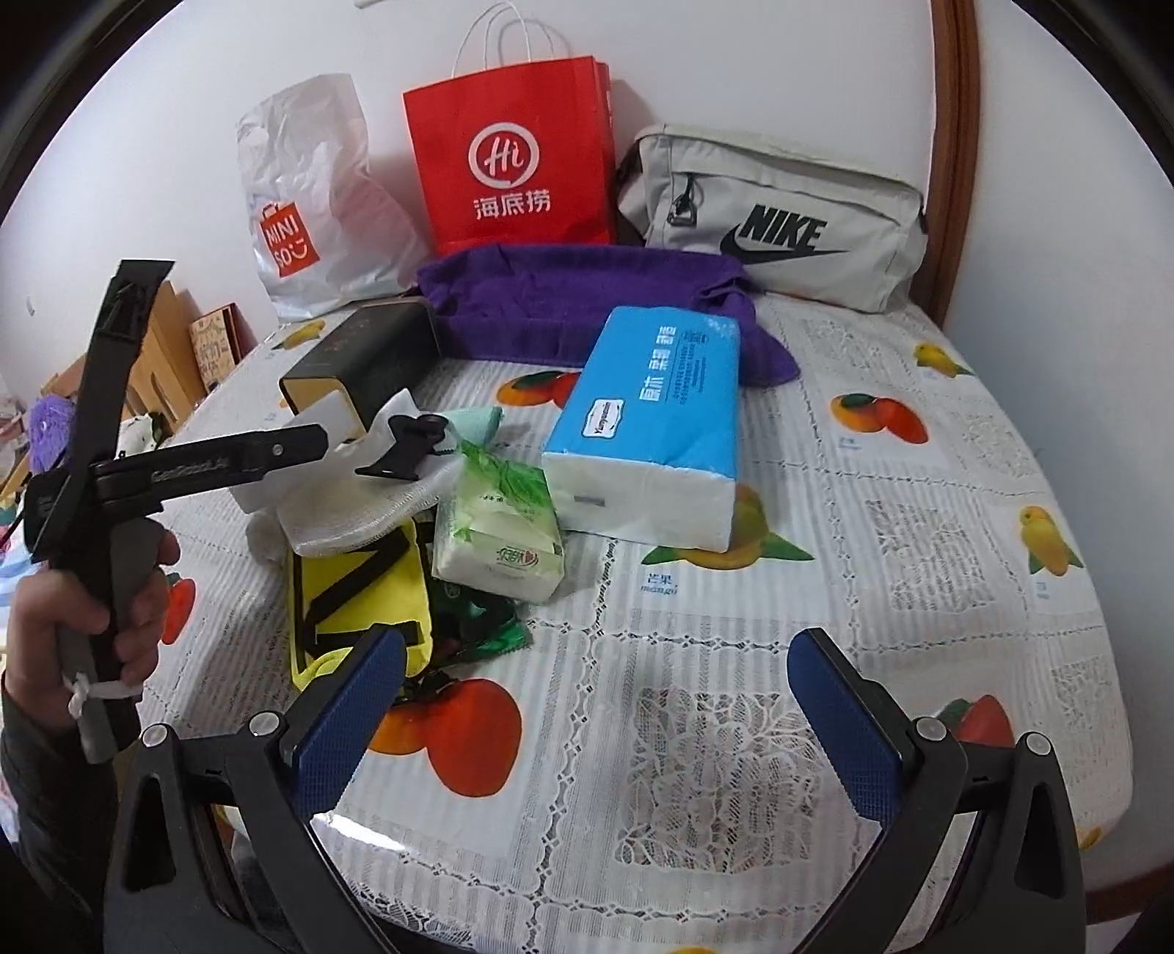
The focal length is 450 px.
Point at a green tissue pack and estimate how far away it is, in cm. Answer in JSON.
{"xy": [499, 529], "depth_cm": 18.5}
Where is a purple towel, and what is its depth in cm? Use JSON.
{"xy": [572, 294], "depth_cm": 43.7}
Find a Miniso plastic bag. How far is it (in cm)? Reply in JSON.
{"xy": [308, 213], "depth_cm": 36.6}
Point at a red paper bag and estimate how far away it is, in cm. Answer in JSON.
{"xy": [506, 155], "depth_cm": 39.9}
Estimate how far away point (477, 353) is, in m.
0.36
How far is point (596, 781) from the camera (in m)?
0.15
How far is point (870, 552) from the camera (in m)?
0.21
